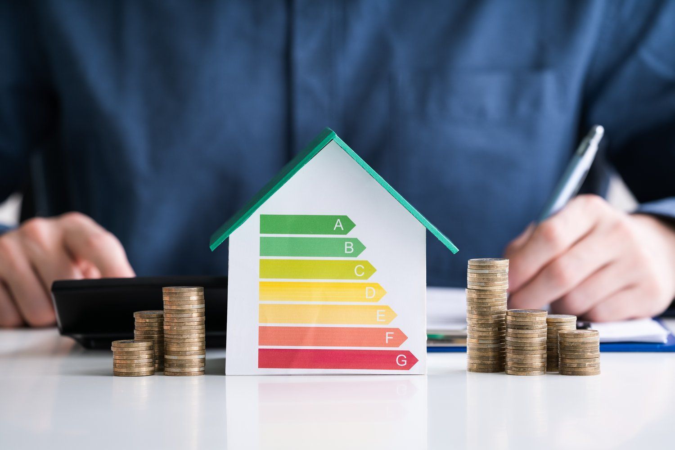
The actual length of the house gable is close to 133 mm.
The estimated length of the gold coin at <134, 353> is 23 mm.
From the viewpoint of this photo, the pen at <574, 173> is 797 mm away.
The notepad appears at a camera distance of 666 mm.
